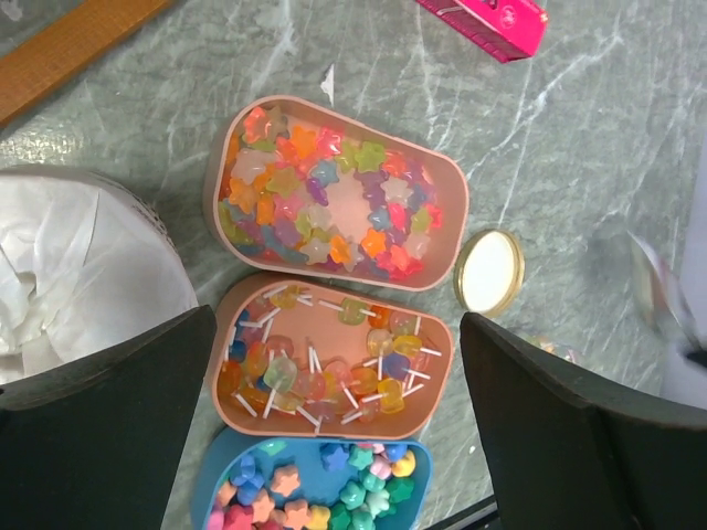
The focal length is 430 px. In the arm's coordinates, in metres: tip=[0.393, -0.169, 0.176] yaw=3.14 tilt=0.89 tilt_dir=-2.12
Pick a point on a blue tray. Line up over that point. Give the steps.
Blue tray: pixel (320, 488)
Spot straight below the gripper: (213, 262)
Gap right in the image: about 0.079 m
Gap up in the image: about -0.194 m
Image right, in the arm's axes = (cos(yaw), sin(yaw)) = (cos(3.14), sin(3.14)) = (-1.000, 0.002)
Image up, in the arm's axes = (-sin(yaw), cos(yaw)) = (-0.002, -1.000)
Move = gap right * image right + gap up * image up = 0.079 * (-1.000, 0.002) + (-0.194) * (-0.002, -1.000) = (-0.079, 0.194) m
New position = tip + move = (0.393, -0.169) + (-0.079, 0.194) = (0.314, 0.025) m
Length of the move = sqrt((-0.079)^2 + 0.194^2) = 0.209 m
Lined up to begin with (within 0.02 m)? 0.209 >= 0.02, so no
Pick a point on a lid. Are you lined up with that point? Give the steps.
Lid: pixel (489, 269)
Spot straight below the gripper: (213, 262)
Gap right in the image: about 0.263 m
Gap up in the image: about -0.025 m
Image right, in the arm's axes = (cos(yaw), sin(yaw)) = (cos(3.14), sin(3.14)) = (-1.000, 0.002)
Image up, in the arm's axes = (-sin(yaw), cos(yaw)) = (-0.002, -1.000)
Move = gap right * image right + gap up * image up = 0.263 * (-1.000, 0.002) + (-0.025) * (-0.002, -1.000) = (-0.263, 0.026) m
New position = tip + move = (0.393, -0.169) + (-0.263, 0.026) = (0.130, -0.143) m
Length of the move = sqrt((-0.263)^2 + 0.026^2) = 0.264 m
Lined up (within 0.02 m)? 0.264 >= 0.02, so no
